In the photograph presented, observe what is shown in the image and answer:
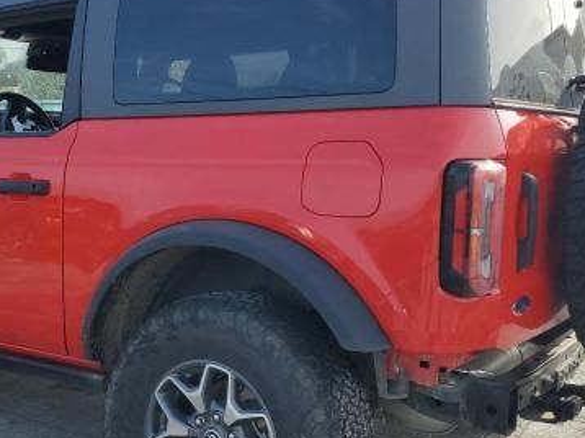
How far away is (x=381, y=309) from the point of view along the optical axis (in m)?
2.39

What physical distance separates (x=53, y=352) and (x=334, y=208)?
1.44 meters

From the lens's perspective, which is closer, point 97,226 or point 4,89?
point 97,226

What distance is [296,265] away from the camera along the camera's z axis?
2434 millimetres

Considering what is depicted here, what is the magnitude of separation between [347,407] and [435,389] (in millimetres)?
272

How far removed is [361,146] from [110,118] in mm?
1064

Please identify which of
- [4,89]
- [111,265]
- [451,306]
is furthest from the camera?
[4,89]

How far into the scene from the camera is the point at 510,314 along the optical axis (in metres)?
2.49

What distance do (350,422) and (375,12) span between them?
49.2 inches

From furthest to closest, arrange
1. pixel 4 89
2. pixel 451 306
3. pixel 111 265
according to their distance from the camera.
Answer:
pixel 4 89 > pixel 111 265 > pixel 451 306

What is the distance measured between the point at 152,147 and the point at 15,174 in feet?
2.26

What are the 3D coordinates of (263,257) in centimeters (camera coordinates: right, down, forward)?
(-9, 12, 248)

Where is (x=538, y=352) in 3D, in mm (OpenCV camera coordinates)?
(843, 461, 2845)

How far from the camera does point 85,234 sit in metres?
2.94

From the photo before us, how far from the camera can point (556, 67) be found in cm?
309

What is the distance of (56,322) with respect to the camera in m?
3.10

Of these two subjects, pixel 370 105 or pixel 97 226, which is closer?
pixel 370 105

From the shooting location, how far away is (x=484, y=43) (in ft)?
7.87

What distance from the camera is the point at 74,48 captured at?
315cm

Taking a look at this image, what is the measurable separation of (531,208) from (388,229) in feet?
1.50

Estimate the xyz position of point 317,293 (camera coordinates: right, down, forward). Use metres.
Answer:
(0.07, 0.22, 2.41)

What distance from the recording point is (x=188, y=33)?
9.46 feet

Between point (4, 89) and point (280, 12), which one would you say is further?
point (4, 89)
